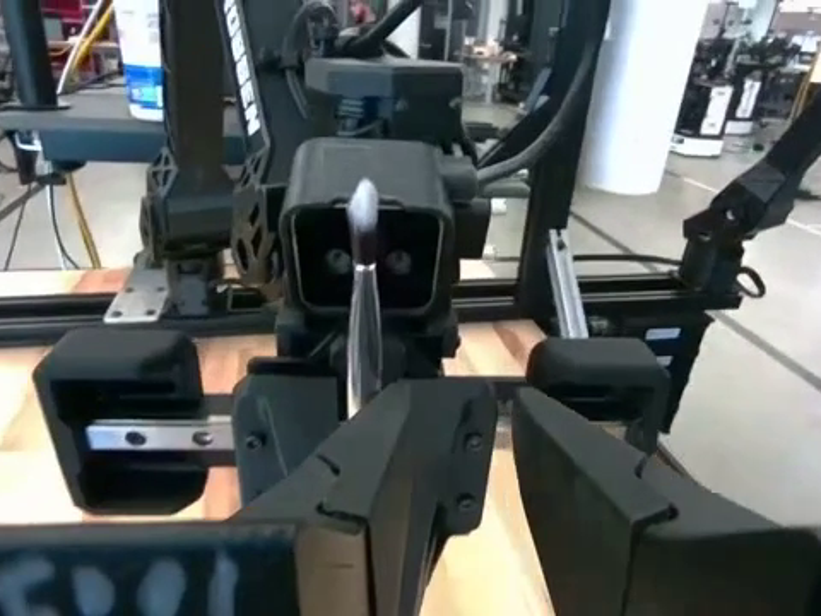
Quick one: lateral offset from the jaws to the brush at pixel 363,207? [cm]
Roughly 2.4 cm to the left.
How much more must the gripper move forward for its fingers to be level with the brush at pixel 363,207? [cm]
Roughly 5.1 cm.
Estimate the vertical offset, in the tool frame, from the end-effector axis to the brush at pixel 363,207. [cm]
3.1 cm up.
